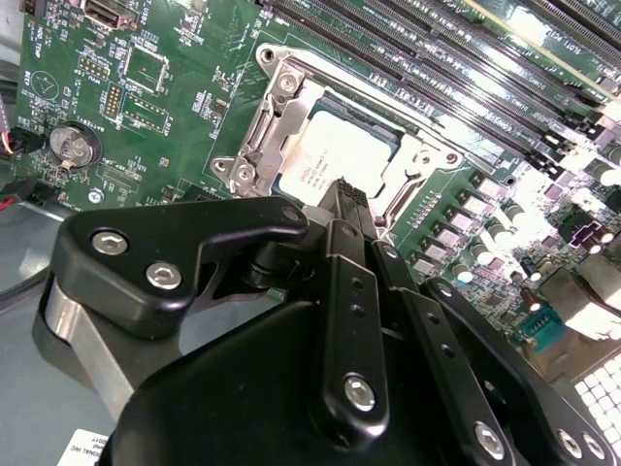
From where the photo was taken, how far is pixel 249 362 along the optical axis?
70 millimetres

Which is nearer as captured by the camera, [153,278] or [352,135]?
[153,278]

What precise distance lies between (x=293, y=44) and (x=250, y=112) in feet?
0.112

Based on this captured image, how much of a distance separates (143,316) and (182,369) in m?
0.013

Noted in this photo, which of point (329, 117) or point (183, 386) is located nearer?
point (183, 386)

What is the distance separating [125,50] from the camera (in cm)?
16.1

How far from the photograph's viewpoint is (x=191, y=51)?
0.523 feet

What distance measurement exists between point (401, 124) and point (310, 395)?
133 mm

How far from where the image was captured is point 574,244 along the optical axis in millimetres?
182

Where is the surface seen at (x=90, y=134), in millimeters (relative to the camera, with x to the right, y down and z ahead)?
(-102, -45, 178)

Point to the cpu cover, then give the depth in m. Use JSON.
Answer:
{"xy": [282, 97], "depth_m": 0.164}

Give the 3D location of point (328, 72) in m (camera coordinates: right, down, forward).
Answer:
(0.008, -0.066, 0.158)

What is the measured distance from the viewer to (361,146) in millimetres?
168

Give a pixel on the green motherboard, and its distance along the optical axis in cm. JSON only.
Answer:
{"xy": [147, 108], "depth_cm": 17.3}

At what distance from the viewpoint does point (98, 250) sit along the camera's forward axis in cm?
7.2

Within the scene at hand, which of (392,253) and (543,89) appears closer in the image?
(392,253)

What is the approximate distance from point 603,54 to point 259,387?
0.178 metres

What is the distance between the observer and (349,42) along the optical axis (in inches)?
5.99

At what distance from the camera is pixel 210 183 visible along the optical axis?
0.191 m
